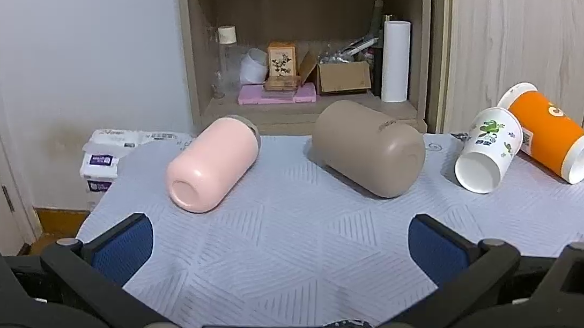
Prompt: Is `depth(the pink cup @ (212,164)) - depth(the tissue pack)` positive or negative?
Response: negative

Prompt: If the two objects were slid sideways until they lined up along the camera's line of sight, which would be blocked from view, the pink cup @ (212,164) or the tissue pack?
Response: the tissue pack

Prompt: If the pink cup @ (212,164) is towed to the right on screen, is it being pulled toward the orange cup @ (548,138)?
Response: yes

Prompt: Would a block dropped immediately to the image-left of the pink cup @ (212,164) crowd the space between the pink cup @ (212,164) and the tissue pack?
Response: yes

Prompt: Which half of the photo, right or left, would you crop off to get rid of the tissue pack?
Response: left

